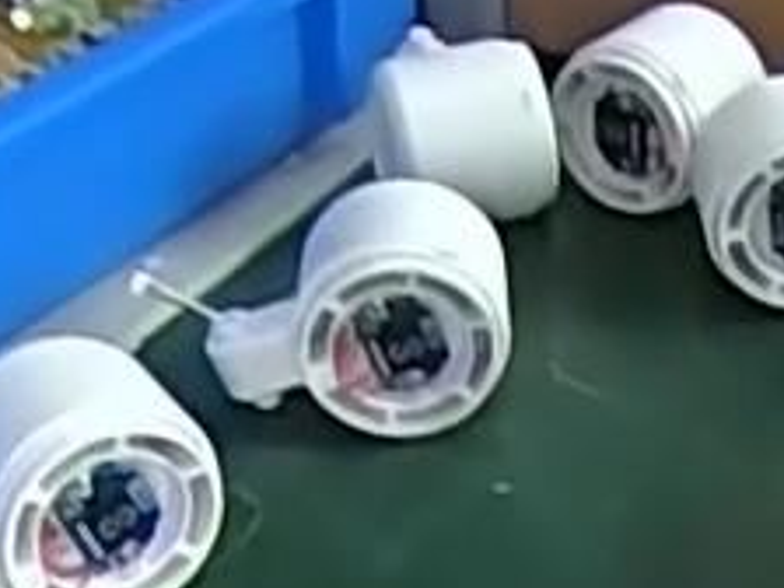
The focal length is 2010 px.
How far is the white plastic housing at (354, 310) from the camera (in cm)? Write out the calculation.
Edges: (133, 288), (508, 288)
Real size ~ 10.7 cm
Size in pixels = 508 - 133 = 375 px
Distance = focal length * real size / size in pixels = 2010 * 10.7 / 375 = 57.4 cm
